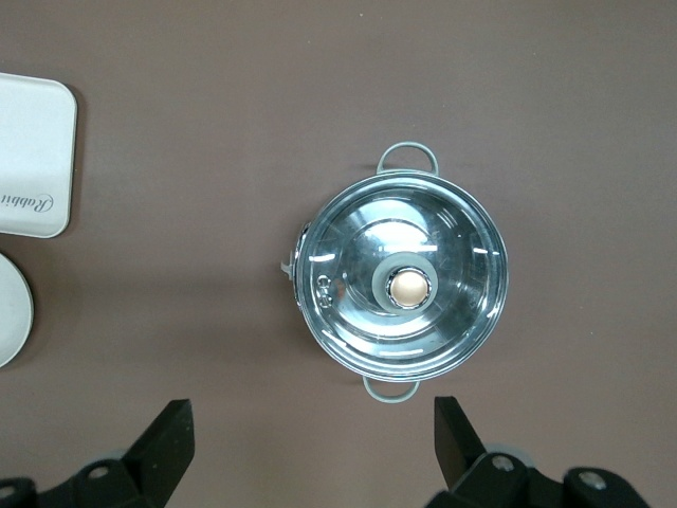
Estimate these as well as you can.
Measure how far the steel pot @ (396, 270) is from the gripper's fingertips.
0.279 metres

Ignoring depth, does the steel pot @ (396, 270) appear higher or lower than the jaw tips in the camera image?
higher

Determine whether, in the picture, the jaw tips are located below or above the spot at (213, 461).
above

